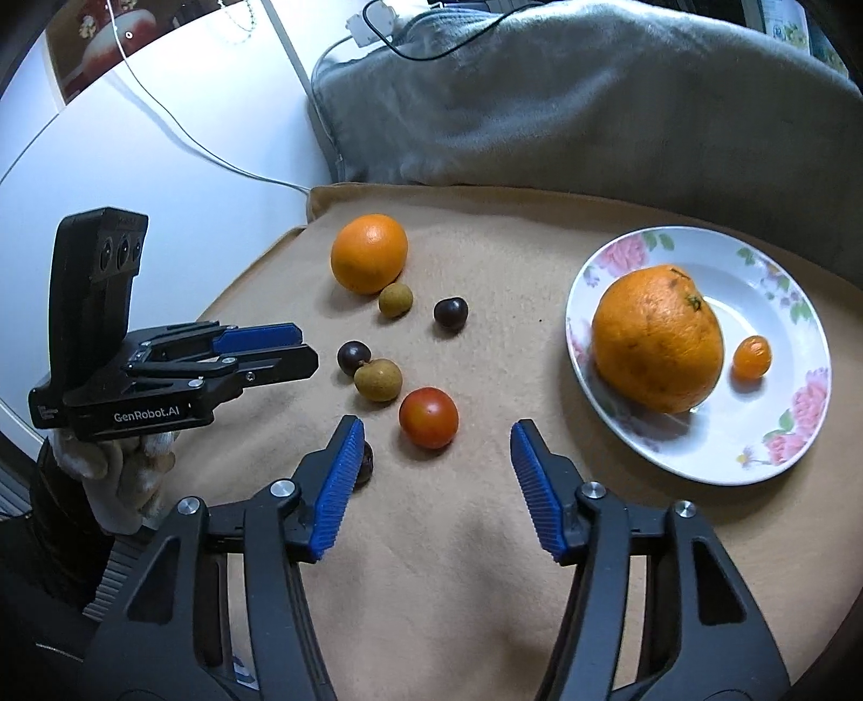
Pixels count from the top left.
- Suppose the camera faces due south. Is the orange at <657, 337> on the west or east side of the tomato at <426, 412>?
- West.
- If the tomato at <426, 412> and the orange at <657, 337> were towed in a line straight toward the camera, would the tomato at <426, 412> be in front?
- No.
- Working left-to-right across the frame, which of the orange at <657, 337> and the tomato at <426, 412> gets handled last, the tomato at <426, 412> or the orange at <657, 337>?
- The orange.
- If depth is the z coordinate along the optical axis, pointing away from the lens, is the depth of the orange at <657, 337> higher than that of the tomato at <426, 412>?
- No.
